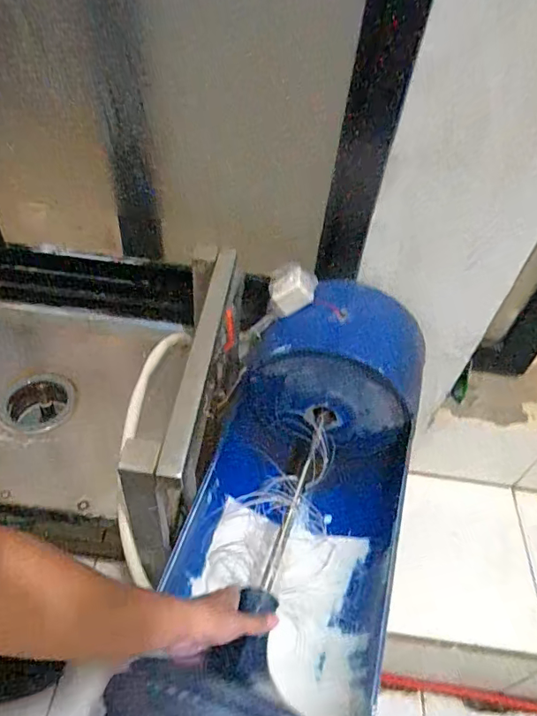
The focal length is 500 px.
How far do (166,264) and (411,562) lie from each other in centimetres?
85.8

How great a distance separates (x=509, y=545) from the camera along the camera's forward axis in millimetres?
1214

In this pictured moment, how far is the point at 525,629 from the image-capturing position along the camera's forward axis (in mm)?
1080

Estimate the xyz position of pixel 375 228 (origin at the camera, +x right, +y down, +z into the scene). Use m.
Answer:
(0.182, -0.221, 0.875)

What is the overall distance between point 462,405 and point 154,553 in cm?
77.8

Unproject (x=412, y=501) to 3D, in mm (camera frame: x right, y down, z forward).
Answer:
(350, 356, 1223)

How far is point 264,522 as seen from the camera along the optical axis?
84.8 centimetres

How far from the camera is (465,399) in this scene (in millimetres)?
1154

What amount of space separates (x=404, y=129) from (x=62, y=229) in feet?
2.029

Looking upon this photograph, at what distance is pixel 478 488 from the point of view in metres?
1.290

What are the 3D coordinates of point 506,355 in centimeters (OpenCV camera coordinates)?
(55.9, -0.3, 119.8)

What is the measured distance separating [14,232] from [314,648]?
0.884 meters

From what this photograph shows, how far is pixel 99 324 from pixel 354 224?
0.525 meters

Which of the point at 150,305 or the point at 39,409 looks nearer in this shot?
the point at 39,409

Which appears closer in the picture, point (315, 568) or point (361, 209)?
point (315, 568)

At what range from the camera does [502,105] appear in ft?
2.399

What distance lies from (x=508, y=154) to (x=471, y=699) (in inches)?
48.20

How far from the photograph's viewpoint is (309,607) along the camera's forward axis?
754 mm

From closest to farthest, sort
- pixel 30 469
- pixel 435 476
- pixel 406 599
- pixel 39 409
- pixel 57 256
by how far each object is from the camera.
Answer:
pixel 30 469 → pixel 39 409 → pixel 57 256 → pixel 406 599 → pixel 435 476

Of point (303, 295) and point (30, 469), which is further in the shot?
point (303, 295)

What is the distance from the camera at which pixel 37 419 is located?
791 millimetres

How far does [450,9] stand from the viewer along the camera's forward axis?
631 millimetres

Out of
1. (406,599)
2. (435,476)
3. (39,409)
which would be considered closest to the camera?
(39,409)
